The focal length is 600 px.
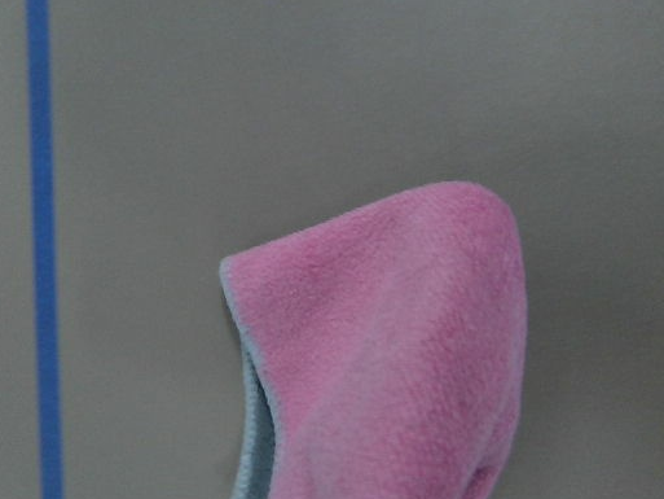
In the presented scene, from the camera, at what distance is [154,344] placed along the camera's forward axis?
0.237 metres

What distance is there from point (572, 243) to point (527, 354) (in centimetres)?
4.3

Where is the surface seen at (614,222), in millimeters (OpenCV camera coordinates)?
(98, -10, 213)

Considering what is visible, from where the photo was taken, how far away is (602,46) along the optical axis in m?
0.212

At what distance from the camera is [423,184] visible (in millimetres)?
221

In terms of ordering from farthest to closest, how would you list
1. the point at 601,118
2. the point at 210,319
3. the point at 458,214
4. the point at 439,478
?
the point at 210,319
the point at 601,118
the point at 458,214
the point at 439,478

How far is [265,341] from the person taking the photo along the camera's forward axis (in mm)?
219

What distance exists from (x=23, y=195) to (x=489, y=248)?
187 mm

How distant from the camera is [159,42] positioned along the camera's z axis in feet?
0.766

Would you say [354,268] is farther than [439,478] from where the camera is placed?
Yes

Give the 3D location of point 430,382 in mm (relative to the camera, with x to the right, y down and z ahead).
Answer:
(28, 37, 171)

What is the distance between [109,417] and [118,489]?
1.14 inches

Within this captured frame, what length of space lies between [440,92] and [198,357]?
137 mm

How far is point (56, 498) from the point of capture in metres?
0.244

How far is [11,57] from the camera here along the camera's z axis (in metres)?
0.242

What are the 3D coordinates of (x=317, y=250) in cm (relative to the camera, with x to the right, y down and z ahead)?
(-0.5, 0.0, 21.3)

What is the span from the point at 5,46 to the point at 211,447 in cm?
18.6

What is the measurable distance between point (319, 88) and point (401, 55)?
33 mm

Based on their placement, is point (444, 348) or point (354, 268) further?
point (354, 268)

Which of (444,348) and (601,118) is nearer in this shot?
(444,348)

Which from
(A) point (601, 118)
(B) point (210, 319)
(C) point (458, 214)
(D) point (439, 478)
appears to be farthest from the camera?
(B) point (210, 319)

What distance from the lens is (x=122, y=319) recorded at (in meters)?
0.238

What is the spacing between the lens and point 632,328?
0.701ft
